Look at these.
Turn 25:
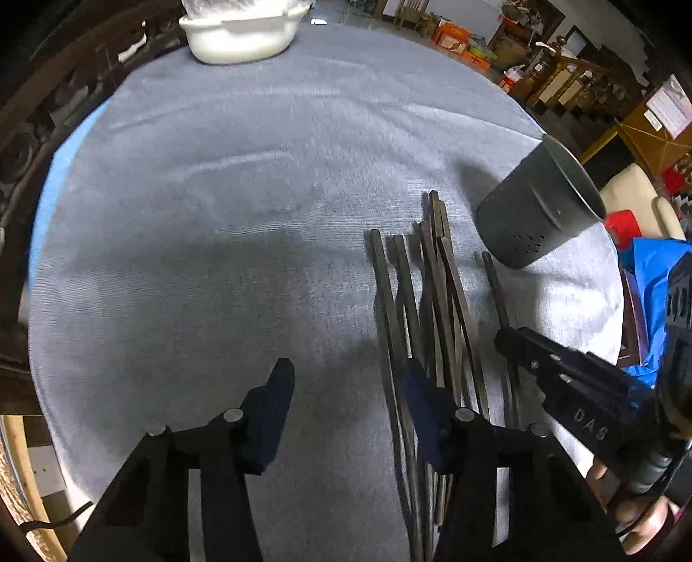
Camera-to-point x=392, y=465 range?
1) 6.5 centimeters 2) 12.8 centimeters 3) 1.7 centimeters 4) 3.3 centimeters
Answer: 2
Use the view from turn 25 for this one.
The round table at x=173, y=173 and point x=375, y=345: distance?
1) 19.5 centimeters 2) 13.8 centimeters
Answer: 1
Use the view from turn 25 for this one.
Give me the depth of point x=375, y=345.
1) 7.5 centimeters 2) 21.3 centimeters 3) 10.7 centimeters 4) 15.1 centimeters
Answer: 4
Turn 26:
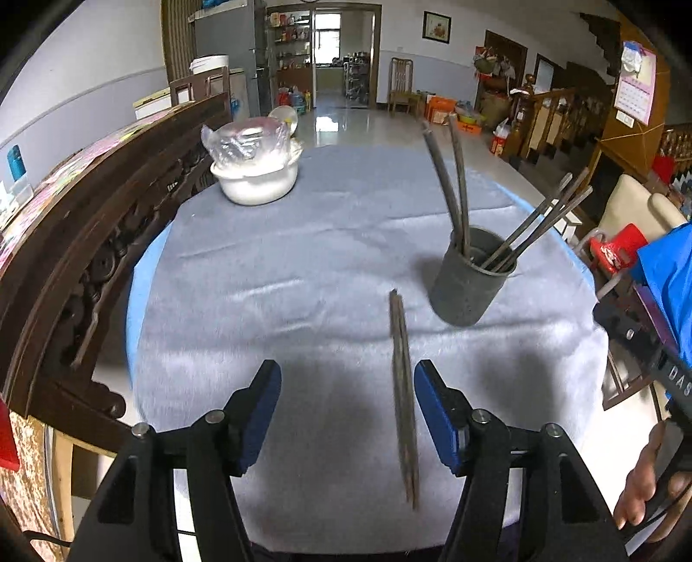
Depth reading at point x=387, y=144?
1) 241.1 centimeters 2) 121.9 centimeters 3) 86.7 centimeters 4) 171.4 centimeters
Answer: 1
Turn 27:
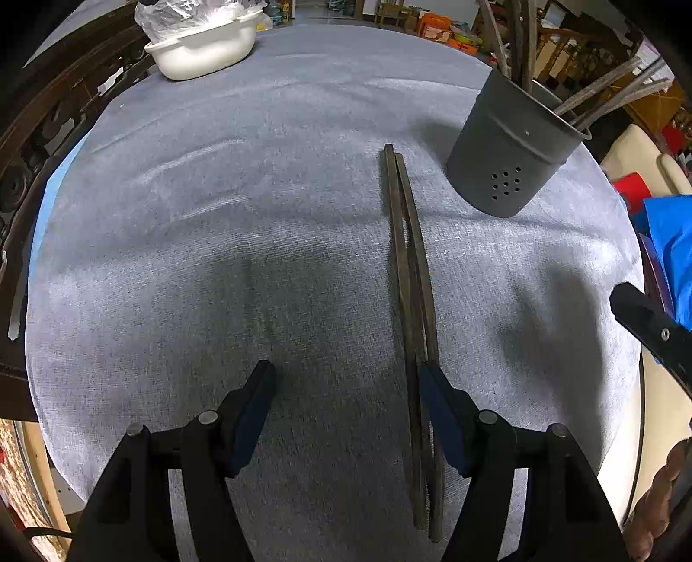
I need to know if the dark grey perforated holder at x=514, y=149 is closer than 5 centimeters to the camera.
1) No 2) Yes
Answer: 1
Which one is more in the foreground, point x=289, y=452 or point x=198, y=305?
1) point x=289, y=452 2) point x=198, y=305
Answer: 1
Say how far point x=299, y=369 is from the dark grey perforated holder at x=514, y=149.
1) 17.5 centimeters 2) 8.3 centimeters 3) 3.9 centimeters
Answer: 1
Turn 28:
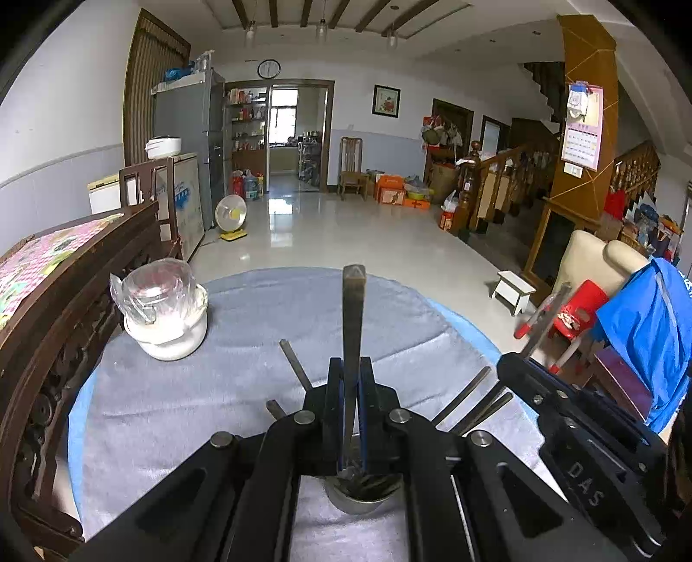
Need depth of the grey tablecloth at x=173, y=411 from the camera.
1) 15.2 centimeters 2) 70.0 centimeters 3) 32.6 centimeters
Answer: 3
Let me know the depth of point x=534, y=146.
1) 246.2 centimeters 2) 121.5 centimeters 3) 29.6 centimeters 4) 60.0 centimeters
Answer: 1
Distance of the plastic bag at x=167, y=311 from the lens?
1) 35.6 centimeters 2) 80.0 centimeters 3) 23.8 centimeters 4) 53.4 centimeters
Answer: 1
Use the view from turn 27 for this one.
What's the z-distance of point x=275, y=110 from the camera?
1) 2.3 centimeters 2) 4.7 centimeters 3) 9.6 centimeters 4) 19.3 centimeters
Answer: 4
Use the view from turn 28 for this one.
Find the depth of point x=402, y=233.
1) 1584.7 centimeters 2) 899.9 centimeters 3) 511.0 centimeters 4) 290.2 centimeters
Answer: 4
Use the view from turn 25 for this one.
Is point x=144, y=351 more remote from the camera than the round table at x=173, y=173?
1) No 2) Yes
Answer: 1
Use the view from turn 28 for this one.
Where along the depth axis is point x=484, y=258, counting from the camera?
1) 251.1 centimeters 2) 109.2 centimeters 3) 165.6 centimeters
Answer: 1
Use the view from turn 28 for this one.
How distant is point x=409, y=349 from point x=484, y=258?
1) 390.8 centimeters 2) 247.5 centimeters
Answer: 2
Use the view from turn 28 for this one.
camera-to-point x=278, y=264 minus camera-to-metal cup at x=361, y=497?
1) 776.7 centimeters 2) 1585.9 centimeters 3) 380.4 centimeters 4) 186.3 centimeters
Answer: 4
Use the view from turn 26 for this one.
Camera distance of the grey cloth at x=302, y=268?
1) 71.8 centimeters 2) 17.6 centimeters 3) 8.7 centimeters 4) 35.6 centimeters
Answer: 4
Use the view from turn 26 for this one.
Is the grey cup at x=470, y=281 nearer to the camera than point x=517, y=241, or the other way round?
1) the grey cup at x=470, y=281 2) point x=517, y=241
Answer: 1
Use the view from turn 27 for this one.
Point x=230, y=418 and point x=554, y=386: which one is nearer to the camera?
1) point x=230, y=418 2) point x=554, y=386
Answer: 1
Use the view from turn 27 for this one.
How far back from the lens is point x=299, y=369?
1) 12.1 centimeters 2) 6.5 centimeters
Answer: 1
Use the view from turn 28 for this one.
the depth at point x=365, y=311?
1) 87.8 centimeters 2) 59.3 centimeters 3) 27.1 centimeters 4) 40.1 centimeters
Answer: 2
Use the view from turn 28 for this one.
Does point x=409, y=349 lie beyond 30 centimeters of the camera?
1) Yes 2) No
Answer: 1
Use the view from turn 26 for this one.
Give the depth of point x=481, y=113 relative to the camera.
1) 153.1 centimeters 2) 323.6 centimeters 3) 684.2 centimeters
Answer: 2
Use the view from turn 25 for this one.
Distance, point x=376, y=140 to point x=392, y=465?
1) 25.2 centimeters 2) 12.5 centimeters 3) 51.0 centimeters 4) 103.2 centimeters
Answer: 1
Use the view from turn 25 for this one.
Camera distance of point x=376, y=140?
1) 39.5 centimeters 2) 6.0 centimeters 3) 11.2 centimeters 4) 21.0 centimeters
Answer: 4
